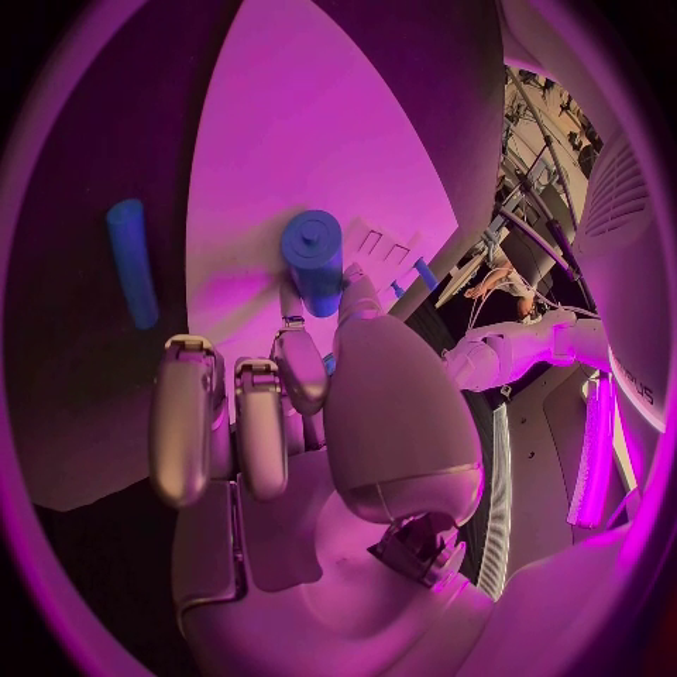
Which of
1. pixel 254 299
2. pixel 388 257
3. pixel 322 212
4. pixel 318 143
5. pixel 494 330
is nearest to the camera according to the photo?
pixel 318 143

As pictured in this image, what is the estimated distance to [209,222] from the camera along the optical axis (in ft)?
0.22

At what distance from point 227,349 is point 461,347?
445 mm

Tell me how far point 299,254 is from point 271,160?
0.04 metres

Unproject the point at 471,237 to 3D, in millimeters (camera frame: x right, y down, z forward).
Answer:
(411, -237, 445)

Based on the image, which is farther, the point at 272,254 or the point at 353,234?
the point at 353,234

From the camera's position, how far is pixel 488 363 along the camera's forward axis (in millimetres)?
321

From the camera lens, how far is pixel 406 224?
6.95 inches

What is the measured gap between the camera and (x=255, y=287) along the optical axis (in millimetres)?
116

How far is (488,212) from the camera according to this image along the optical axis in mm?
374

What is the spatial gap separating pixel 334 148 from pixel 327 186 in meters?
0.02

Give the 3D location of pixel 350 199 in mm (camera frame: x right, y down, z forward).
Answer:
(11, -71, 110)

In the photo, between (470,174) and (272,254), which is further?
(470,174)

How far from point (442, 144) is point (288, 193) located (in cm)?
13.8

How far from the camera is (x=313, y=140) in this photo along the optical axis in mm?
68

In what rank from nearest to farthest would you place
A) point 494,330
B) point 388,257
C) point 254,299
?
point 254,299
point 388,257
point 494,330

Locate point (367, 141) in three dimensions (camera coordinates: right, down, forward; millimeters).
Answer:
(19, -86, 83)

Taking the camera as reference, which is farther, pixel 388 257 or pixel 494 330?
pixel 494 330

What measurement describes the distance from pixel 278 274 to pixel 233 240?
0.04 metres

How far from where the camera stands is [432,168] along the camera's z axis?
0.422ft

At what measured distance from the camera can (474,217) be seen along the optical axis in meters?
0.32

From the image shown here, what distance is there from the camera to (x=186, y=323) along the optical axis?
0.10 meters

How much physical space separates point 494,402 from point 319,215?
3.42 metres
